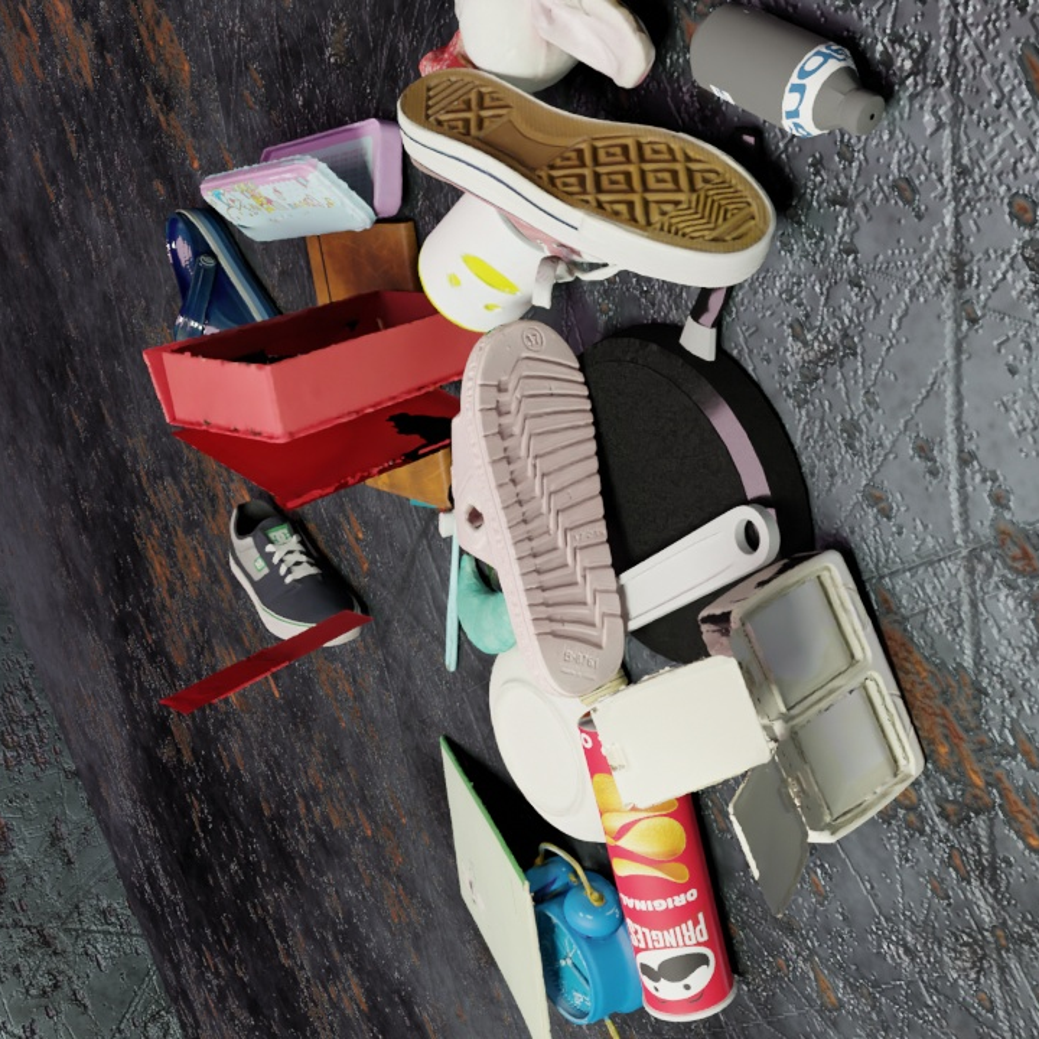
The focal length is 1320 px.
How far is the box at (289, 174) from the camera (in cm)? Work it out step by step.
Opposite edges: (205, 201), (402, 145)
Physical span across the view ~ 16.4 cm
Apparent span = sqrt((402 - 205)**2 + (201 - 145)**2) = 205 px
Distance = focal length * physical span / apparent span = 1320 * 16.4 / 205 = 105.6 cm
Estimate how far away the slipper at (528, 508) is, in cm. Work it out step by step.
Opposite edges: (502, 325), (559, 696)
Physical span across the view ~ 23.9 cm
Apparent span = sqrt((559 - 502)**2 + (696 - 325)**2) = 375 px
Distance = focal length * physical span / apparent span = 1320 * 23.9 / 375 = 84.1 cm
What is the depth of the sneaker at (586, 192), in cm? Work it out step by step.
Opposite edges: (398, 123), (772, 239)
Physical span across the view ~ 21.8 cm
Apparent span = sqrt((772 - 398)**2 + (239 - 123)**2) = 392 px
Distance = focal length * physical span / apparent span = 1320 * 21.8 / 392 = 73.4 cm
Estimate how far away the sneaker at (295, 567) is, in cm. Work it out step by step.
Opposite edges: (243, 503), (316, 624)
Physical span across the view ~ 14.3 cm
Apparent span = sqrt((316 - 243)**2 + (624 - 503)**2) = 141 px
Distance = focal length * physical span / apparent span = 1320 * 14.3 / 141 = 133.9 cm
